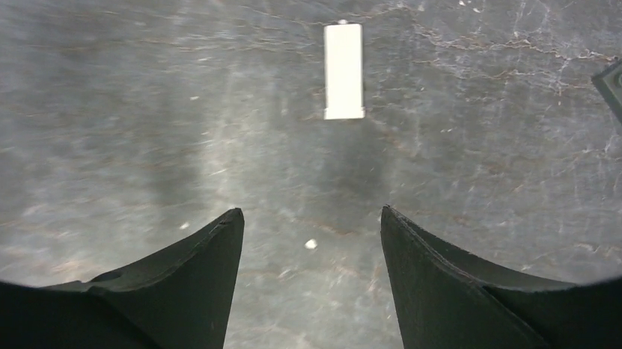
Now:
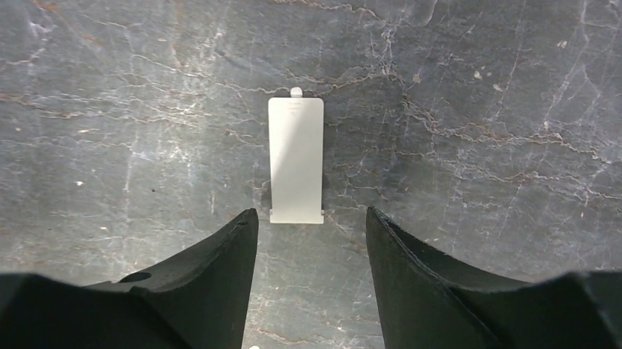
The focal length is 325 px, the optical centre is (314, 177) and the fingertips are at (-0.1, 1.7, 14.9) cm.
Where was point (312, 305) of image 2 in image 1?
[357, 195]
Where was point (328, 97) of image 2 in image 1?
[364, 25]
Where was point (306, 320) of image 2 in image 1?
[353, 212]
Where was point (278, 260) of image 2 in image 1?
[330, 154]
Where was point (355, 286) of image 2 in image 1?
[391, 176]
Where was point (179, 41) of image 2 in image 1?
out of view
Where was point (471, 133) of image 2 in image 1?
[464, 43]
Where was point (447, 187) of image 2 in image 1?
[452, 86]
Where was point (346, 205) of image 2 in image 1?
[380, 104]
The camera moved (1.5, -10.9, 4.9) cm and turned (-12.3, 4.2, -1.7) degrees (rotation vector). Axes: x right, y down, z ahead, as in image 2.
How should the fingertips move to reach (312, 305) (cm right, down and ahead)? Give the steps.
In image 1: (357, 195)
Lens distortion: small
Without the rotation = (357, 195) rotated by (12.3, -4.2, 1.7) degrees = (334, 126)
Parallax in y = 126 - 305 = -179 px
Pixels from centre = 126 - 177 = -51 px
Depth = (focal length * move down - pixels from centre * move ahead) / parallax = (325 * (-10.9) - (-51) * 4.9) / (-179) = (-3542.5 - (-249.9)) / (-179) = -3292.6 / (-179) = 18.4 cm
Right of the camera = (x - centre x) * depth / focal length = (312 - 314) * 18.4 / 325 = -0.1 cm
Down from the camera = (y - centre y) * depth / focal length = (305 - 177) * 18.4 / 325 = 7.2 cm
Offset = (right, down, depth) - fingertips = (-0.1, 7.2, 18.4) - (-0.1, 1.7, 14.9) = (0.0, 5.5, 3.5) cm
If I closed now, would that point be between the fingertips? no
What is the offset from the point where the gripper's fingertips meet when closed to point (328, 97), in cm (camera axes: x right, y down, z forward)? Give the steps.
In image 1: (364, 25)
Lens distortion: small
Without the rotation = (364, 25) rotated by (12.3, -4.2, 1.7) degrees = (351, -68)
Parallax in y = -68 - 97 = -165 px
Pixels from centre = -68 - 177 = -245 px
Depth = (focal length * move down - pixels from centre * move ahead) / parallax = (325 * (-10.9) - (-245) * 4.9) / (-165) = (-3542.5 - (-1200.5)) / (-165) = -2342 / (-165) = 14.2 cm
Right of the camera = (x - centre x) * depth / focal length = (328 - 314) * 14.2 / 325 = 0.6 cm
Down from the camera = (y - centre y) * depth / focal length = (97 - 177) * 14.2 / 325 = -3.5 cm
Offset = (right, down, depth) - fingertips = (0.6, -3.5, 14.2) - (-0.1, 1.7, 14.9) = (0.7, -5.2, -0.7) cm
If I closed now, would that point be between the fingertips? no
